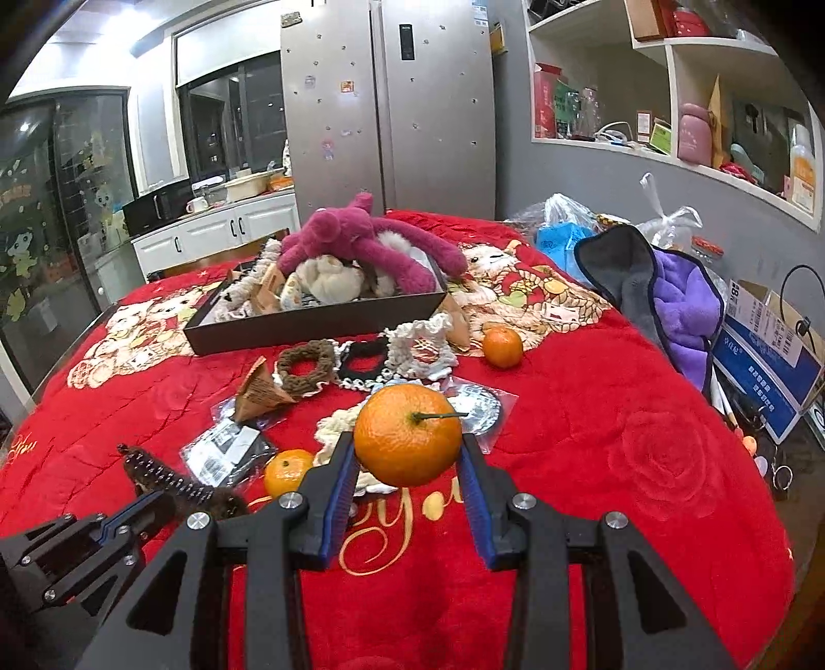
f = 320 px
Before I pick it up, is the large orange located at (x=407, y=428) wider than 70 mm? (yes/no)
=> No
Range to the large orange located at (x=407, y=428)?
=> ~10.1 cm
